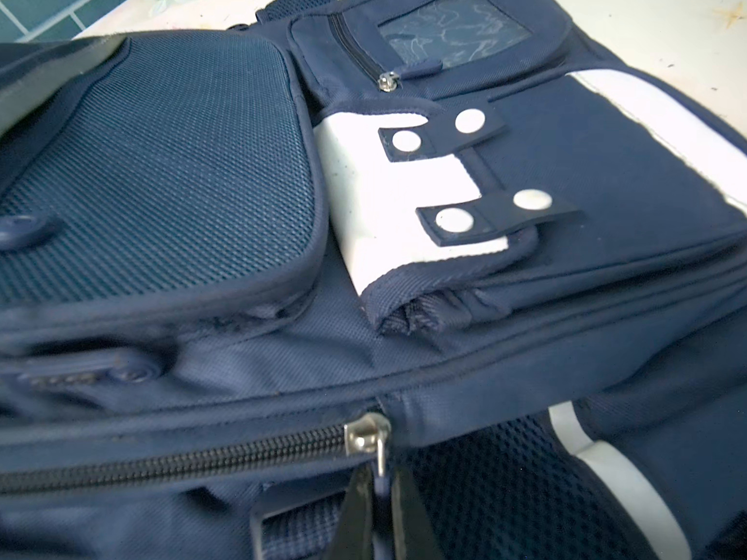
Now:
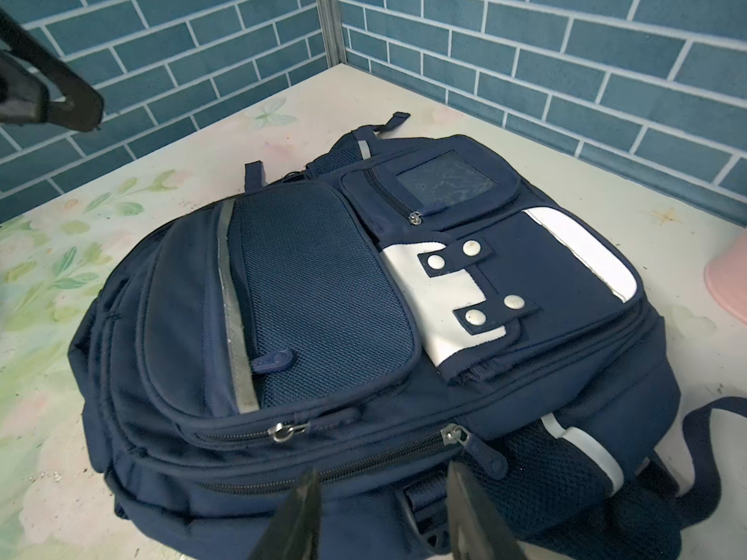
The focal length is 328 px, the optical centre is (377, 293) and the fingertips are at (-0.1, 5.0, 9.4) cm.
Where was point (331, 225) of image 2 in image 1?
[251, 76]
